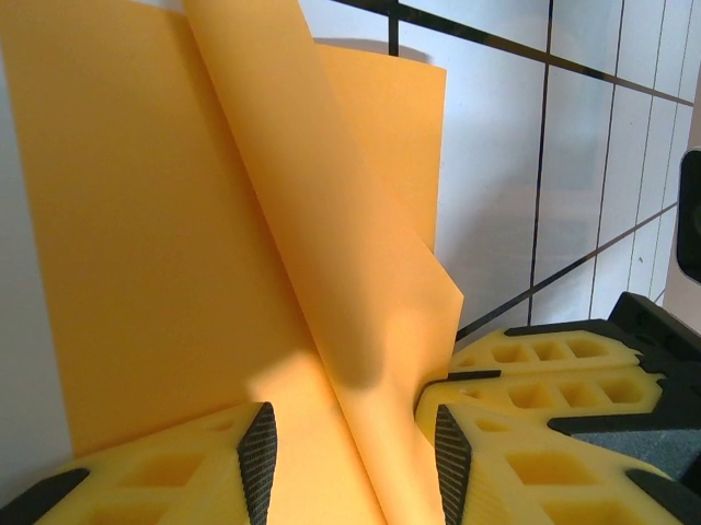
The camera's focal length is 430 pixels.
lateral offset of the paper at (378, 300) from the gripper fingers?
0.006 meters to the right.
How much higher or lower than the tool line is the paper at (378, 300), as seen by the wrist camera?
0.017 meters up.
